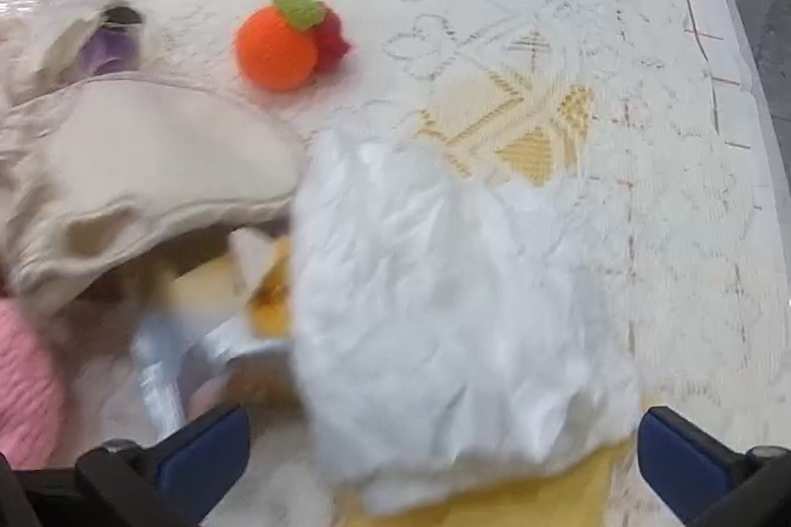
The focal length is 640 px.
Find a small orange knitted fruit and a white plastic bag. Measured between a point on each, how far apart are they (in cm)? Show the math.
Small orange knitted fruit: pixel (278, 56), depth ≈ 27.5 cm
White plastic bag: pixel (401, 379), depth ≈ 17.2 cm
Offset across the image ≈ 14.3 cm
Depth offset = 27.5 − 17.2 = 10.3 cm
Straight-line distance = √(offset across the image² + depth offset²) = √(14.3² + 10.3²) = 17.6 cm
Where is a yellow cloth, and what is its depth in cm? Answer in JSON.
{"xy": [534, 518], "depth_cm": 19.4}
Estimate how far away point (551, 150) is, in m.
0.28
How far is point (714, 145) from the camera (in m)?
0.29
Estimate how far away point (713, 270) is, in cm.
25.0
